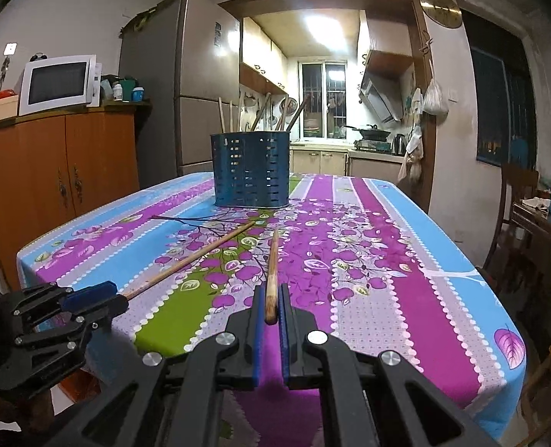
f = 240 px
> Judging from the image, how far is the point at <183, 411> from the fridge @ <178, 91>? Reply in plain English.
Going straight from the point at <183, 411> to the fridge @ <178, 91> covers 1201mm.
> camera to the point at <183, 411> distance pls
Reply in plain English.
Looking through the camera, the point at <183, 411> is about 42mm away.
> If I'm looking through this camera, how far away is the fridge @ <178, 91>? Reply in plain English.
The camera is separated from the fridge @ <178, 91> by 927mm.
> Where along the depth axis is the point at <217, 38>, counting from the camera? Reply in plain English.
As far as I can tell, the point at <217, 38> is 1039mm from the camera.
> the depth at the point at <394, 160>? Reply in plain English.
The estimated depth of the point at <394, 160> from the camera is 1586mm.
> need distance the point at <385, 59> to the point at <246, 334>
Reply in plain English.
The distance from the point at <385, 59> to the point at <246, 334> is 2205mm.
> From this vantage point, how far off is the point at <96, 223>? Reply in plain English.
Relative to the camera, the point at <96, 223> sits at a depth of 379mm.
